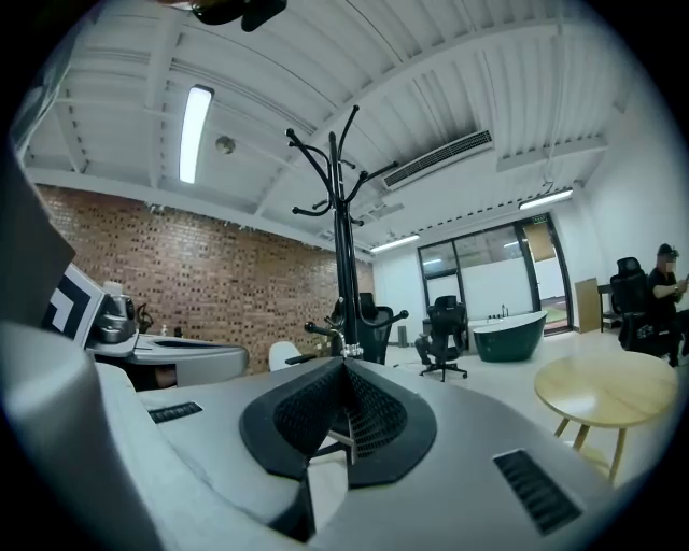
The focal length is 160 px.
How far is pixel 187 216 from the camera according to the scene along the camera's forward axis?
363.5 centimetres

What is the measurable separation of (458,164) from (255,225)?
6.07 meters

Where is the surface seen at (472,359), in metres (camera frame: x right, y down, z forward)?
(4.751, 2.992, 4.355)

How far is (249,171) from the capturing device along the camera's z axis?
377.9 centimetres

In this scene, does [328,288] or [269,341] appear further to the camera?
[328,288]

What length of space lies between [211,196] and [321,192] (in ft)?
11.73

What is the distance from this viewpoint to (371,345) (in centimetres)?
199.5

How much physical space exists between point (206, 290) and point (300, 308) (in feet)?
10.32

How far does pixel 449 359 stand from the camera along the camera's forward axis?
3.47m

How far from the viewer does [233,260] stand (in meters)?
4.44

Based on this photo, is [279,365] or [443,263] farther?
[443,263]

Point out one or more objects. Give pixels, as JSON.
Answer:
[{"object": "stand", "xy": [342, 238]}, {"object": "person", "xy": [666, 283]}]

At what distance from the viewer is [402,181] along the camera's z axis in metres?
3.64

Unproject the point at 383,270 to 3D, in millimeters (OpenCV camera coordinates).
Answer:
(2850, -201, 9461)

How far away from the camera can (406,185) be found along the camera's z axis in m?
3.79

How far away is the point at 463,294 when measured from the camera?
6.67 metres

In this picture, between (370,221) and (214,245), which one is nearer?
(214,245)

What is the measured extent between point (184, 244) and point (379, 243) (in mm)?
8630
